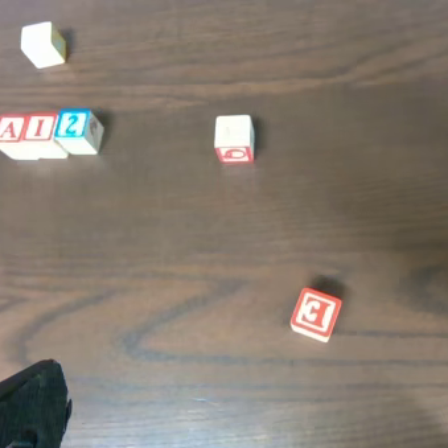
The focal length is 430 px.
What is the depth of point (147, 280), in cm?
36.3
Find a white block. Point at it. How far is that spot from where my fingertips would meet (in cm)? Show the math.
Where the fingertips would meet: at (267, 393), depth ≈ 9.5 cm
White block: at (41, 41), depth ≈ 42.4 cm
Forward = object depth − fingertip depth = 42.4 − 9.5 = 32.9 cm
Right of the fingertips ≈ -22.6 cm
Down from the fingertips ≈ -22.9 cm
Total distance = √(forward² + right² + down²) = √(32.9² + (-22.6)² + (-22.9)²) = 46.0 cm
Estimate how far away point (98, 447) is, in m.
0.324
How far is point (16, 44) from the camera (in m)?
0.465
